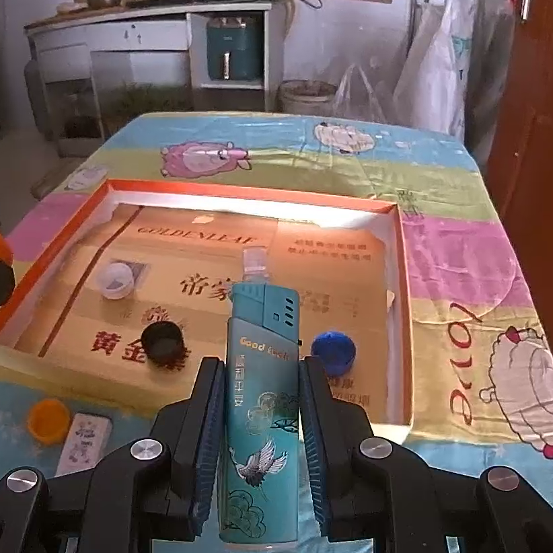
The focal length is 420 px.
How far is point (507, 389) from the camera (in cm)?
25.3
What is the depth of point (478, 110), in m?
1.387
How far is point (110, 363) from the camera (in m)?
0.276
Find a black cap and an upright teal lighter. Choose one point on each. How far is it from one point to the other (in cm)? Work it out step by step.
Black cap: at (163, 342), depth ≈ 28.1 cm
Upright teal lighter: at (261, 406), depth ≈ 11.2 cm
Offset in the image plane ≈ 7.2 cm
Depth offset = 28.1 − 11.2 = 16.9 cm
Straight-line distance = √(offset in the image plane² + depth offset²) = √(7.2² + 16.9²) = 18.4 cm
